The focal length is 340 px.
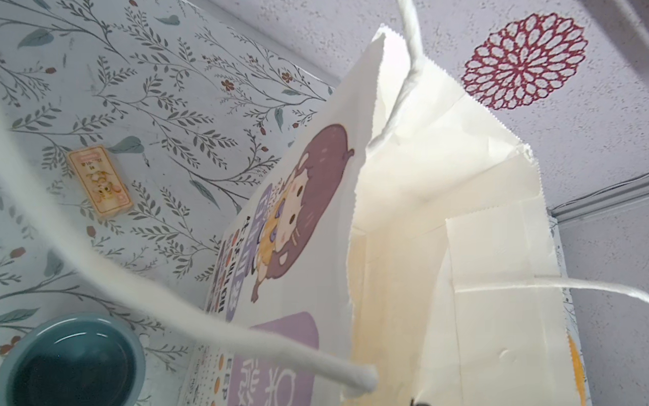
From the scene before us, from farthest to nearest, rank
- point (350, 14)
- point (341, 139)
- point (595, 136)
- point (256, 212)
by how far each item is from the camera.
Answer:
point (595, 136)
point (350, 14)
point (256, 212)
point (341, 139)

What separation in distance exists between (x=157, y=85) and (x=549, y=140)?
67.9 centimetres

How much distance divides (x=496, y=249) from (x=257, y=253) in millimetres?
137

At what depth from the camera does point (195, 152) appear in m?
0.378

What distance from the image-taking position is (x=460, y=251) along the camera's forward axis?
0.206 m

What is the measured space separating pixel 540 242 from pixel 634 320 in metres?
0.757

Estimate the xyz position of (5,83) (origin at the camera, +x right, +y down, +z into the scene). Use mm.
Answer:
(-277, -96, 309)

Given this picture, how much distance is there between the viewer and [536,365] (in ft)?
0.529

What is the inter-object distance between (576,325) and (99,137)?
3.172ft

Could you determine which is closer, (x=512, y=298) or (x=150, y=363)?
(x=512, y=298)

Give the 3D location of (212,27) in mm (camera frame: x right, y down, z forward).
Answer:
(-140, -205, 447)

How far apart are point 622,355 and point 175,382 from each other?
863 mm

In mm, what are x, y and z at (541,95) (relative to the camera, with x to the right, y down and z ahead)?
(366, -168, 571)

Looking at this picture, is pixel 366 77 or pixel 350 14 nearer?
pixel 366 77

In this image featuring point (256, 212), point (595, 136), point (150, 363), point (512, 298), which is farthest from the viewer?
point (595, 136)

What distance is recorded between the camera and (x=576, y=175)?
2.417 feet

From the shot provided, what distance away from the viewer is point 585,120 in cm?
60.7

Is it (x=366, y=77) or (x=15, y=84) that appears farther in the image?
(x=15, y=84)

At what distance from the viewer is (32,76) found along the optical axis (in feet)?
1.059

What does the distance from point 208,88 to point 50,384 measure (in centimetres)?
31.0

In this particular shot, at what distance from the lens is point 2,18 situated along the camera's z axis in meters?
0.327

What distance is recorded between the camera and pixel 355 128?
13.1cm

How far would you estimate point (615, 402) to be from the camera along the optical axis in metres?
0.650
